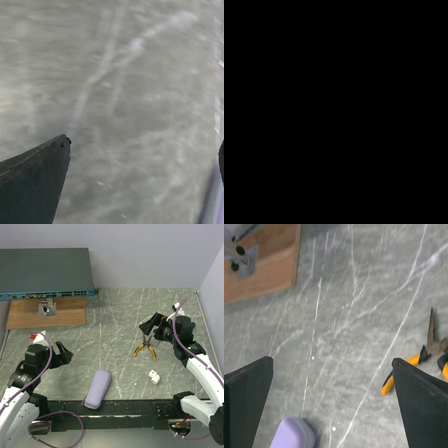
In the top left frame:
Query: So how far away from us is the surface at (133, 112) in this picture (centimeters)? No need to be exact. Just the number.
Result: 27
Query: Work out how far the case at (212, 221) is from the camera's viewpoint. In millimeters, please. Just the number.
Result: 299
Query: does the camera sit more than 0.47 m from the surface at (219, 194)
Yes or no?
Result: no
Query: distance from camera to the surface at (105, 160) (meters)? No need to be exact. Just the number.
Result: 0.26
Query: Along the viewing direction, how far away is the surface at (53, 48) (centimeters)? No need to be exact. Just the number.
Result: 25
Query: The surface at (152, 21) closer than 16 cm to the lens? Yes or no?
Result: no
